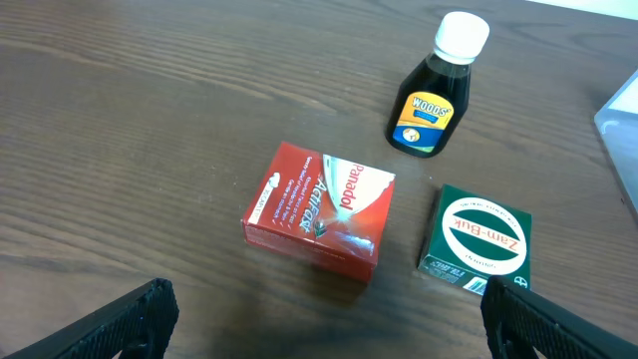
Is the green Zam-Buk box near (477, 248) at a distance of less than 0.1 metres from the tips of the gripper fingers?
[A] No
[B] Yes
[A] No
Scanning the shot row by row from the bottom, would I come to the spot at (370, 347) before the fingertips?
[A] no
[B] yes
[B] yes
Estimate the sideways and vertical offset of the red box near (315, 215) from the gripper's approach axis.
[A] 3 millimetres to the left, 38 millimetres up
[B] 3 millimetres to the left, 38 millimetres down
[B] 3 millimetres to the left, 38 millimetres down
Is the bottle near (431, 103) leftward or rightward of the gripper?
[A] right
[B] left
[A] right
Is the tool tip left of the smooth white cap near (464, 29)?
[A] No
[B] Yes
[B] Yes
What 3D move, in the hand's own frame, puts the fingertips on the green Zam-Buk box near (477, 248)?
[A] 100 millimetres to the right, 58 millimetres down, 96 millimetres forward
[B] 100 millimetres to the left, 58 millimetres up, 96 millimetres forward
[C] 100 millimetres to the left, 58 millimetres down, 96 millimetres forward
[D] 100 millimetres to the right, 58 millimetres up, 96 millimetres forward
[A] 100 millimetres to the right, 58 millimetres down, 96 millimetres forward
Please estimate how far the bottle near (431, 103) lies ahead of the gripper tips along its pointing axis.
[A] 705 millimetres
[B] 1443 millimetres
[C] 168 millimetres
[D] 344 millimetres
[C] 168 millimetres
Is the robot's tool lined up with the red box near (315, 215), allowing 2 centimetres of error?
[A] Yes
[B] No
[B] No
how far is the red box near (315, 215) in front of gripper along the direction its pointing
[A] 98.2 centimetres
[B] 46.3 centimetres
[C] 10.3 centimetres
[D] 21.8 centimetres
[C] 10.3 centimetres
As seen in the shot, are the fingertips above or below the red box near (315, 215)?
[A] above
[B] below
[B] below
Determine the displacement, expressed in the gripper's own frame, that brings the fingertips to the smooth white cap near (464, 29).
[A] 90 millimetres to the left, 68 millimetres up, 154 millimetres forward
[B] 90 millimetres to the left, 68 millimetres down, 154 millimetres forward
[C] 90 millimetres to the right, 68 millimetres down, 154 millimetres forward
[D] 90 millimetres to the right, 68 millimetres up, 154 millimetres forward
[D] 90 millimetres to the right, 68 millimetres up, 154 millimetres forward
